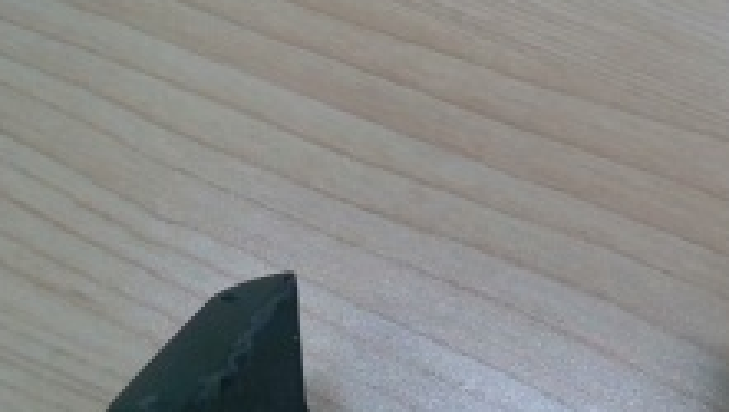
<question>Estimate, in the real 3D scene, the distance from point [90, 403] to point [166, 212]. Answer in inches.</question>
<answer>1.4</answer>
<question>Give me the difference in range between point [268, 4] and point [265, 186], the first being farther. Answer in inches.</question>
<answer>1.1</answer>
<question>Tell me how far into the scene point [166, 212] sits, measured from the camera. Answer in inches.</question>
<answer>5.2</answer>
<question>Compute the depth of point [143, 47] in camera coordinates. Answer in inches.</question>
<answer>6.2</answer>
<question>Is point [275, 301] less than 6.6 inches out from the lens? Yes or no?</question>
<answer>Yes</answer>
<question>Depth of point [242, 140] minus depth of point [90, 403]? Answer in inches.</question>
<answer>1.1</answer>
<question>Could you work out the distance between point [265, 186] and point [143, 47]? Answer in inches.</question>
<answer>1.8</answer>
